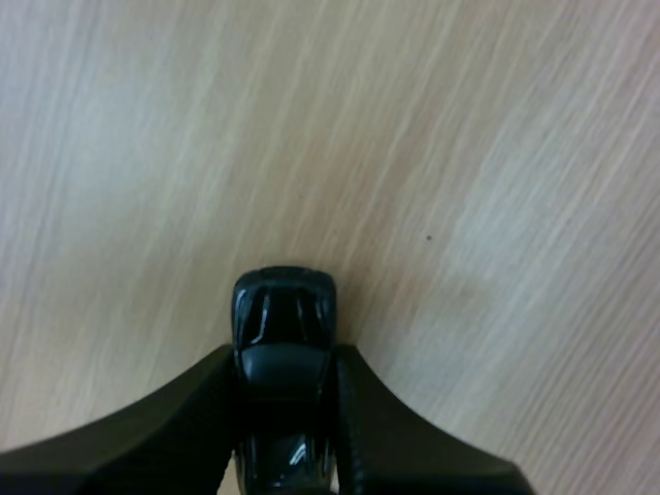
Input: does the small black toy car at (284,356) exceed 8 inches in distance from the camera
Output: No.
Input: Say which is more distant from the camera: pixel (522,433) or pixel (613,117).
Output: Pixel (522,433).
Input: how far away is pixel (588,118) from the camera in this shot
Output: 4.1 inches.
